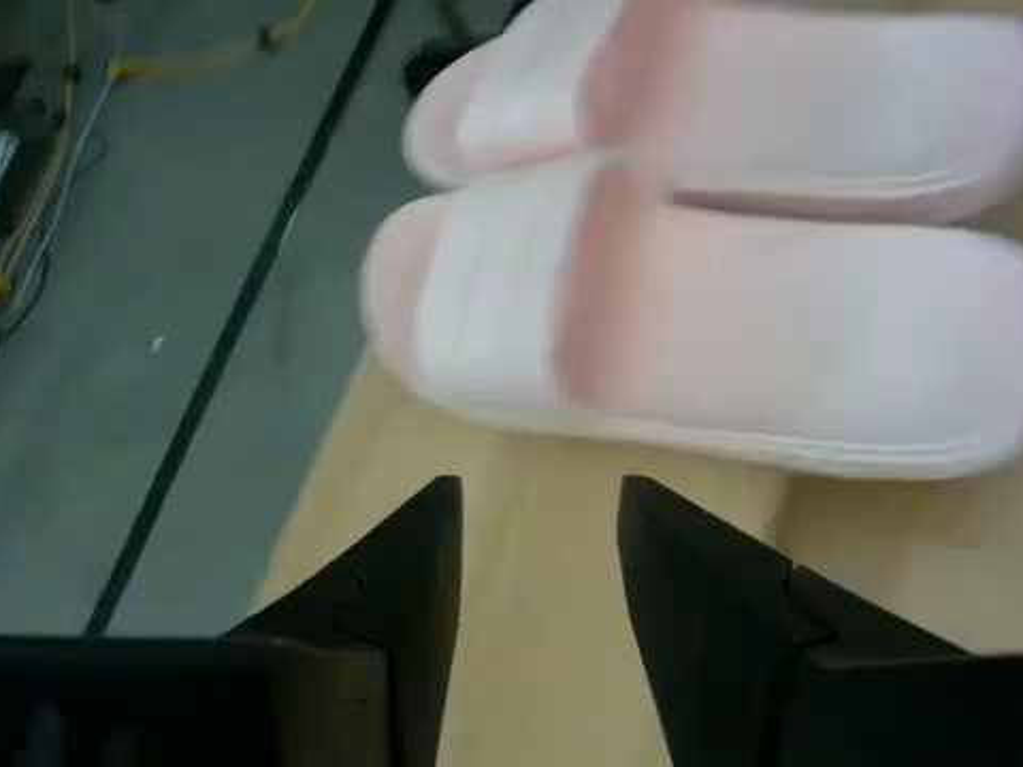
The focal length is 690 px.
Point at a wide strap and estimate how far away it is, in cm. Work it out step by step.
Position in the image: (499, 275)
Opposite edges: (481, 407), (531, 167)
Size in the image = √((531 − 481)² + (407 − 167)²) = 245 px
Real size ≈ 9.0 cm
Distance = focal length × real size / size in the image = 690 × 9.0 / 245 = 25.3 cm
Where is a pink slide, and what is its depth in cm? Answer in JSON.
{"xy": [845, 350], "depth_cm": 20.8}
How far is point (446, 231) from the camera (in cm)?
27.2
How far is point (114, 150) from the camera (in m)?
2.542
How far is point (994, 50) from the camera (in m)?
0.222
